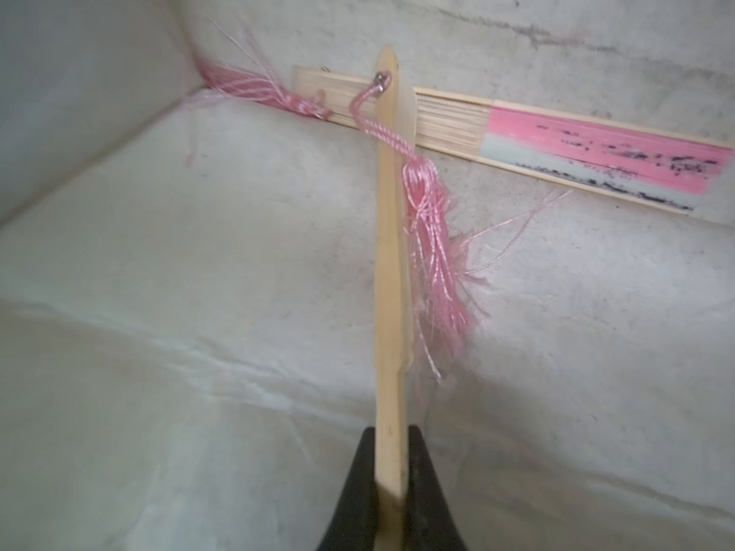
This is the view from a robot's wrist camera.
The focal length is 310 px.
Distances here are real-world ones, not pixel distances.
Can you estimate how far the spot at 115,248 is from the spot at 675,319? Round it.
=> 0.25 meters
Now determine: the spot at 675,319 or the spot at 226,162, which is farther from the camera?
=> the spot at 226,162
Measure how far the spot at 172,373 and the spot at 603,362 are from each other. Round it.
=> 0.17 meters
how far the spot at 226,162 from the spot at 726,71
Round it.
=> 0.24 meters
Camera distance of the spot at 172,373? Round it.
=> 0.12 meters
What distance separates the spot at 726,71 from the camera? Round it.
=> 0.13 meters
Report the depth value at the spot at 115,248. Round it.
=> 0.14 meters
